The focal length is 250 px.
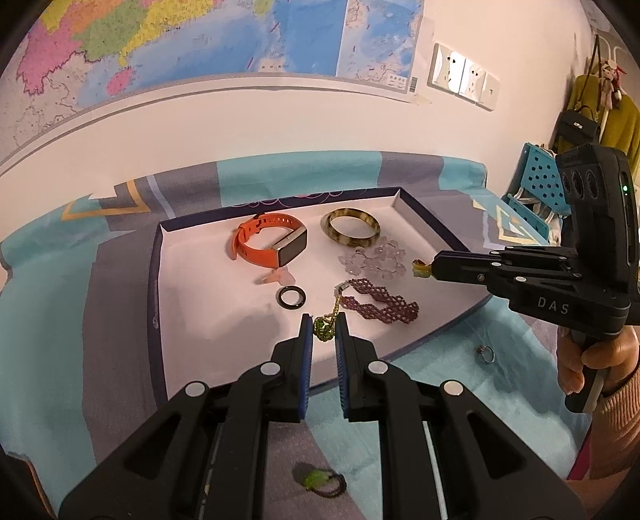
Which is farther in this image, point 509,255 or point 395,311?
point 395,311

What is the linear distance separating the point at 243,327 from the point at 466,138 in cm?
56.8

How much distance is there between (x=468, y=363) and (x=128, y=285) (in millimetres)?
313

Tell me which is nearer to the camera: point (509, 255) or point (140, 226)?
point (509, 255)

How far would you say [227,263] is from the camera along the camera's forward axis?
215mm

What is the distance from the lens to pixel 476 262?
0.144 metres

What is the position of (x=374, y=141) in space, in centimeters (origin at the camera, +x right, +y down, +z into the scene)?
(8.6, -19.0, 36.2)

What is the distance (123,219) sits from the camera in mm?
240

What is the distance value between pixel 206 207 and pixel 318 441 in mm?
289

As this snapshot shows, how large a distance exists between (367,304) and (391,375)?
12.9 centimetres

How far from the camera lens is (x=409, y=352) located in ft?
0.577

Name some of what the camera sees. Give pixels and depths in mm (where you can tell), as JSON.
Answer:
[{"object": "blue basket", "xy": [536, 187]}, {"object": "small yellow-green charm", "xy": [420, 267], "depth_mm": 177}, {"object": "green-beaded hair tie", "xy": [320, 480]}, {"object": "purple beaded bracelet", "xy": [381, 297]}, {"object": "clear bead bracelet", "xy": [374, 258]}, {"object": "green-and-gold pendant", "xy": [324, 327], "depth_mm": 125}]

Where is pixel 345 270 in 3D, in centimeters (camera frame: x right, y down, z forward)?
(2.3, 1.1, 22.8)

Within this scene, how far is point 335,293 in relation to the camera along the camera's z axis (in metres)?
0.207

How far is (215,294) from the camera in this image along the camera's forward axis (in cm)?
18.9

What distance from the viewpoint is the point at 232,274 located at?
20.7 centimetres

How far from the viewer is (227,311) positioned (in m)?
0.180

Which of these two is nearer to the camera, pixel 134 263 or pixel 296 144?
pixel 134 263
